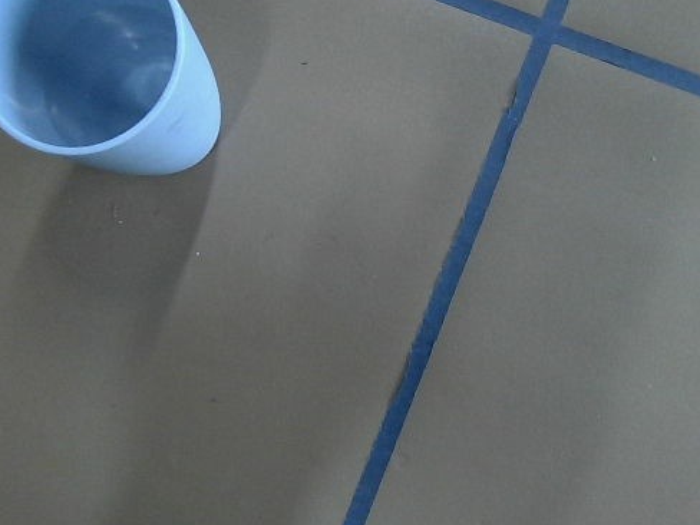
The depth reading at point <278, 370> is 13 inches.
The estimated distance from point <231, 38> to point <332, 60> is 2 inches.
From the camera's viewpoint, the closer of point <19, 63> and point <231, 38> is point <19, 63>.
